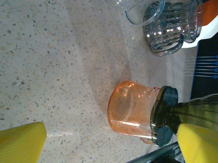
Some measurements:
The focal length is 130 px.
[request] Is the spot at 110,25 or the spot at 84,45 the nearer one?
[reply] the spot at 84,45
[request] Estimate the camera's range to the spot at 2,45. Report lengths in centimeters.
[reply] 12.7 cm
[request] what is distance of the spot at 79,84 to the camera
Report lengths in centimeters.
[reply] 19.4 cm
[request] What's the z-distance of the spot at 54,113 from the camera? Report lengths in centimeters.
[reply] 17.0 cm
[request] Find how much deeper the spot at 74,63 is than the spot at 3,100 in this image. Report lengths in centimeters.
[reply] 5.4 cm
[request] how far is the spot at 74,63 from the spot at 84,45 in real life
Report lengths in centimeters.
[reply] 3.2 cm
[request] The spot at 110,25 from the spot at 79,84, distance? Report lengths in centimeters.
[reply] 11.6 cm
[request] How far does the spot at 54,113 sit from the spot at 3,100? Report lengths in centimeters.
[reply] 5.7 cm
